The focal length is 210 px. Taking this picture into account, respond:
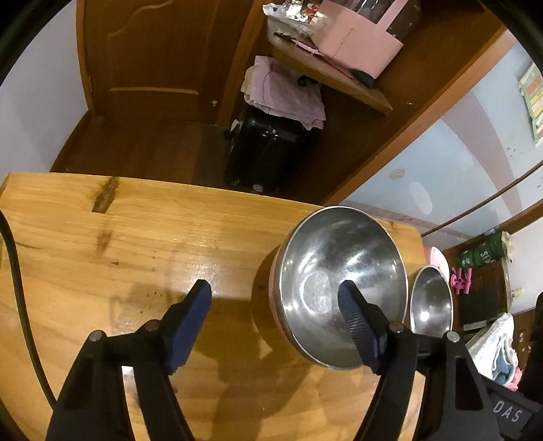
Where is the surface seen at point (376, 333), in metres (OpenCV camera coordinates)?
(0.041, 0.044, 0.068)

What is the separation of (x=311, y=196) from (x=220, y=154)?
573 mm

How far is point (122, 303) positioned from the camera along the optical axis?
134 mm

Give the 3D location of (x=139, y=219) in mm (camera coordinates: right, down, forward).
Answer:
(-118, -2, 166)

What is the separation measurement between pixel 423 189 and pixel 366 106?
13.99 inches

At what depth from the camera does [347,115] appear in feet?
1.84

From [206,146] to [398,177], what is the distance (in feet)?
2.98

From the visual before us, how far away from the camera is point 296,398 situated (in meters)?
0.14

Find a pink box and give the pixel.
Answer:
[357,45]

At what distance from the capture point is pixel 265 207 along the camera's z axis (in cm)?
21.5

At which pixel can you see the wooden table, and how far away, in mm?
(135,236), 159 mm

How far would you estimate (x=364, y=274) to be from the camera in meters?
0.17

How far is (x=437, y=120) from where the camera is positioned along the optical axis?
0.33 m

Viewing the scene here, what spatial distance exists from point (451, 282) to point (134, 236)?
7.121 feet

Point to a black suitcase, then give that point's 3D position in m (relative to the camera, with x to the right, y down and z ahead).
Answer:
[263,156], at (-0.029, -0.238, 0.772)

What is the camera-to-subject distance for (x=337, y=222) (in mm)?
162

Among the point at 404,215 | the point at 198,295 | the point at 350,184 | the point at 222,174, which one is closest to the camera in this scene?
the point at 198,295

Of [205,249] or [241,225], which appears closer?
[205,249]

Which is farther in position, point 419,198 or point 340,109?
point 419,198

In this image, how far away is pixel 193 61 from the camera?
741 mm
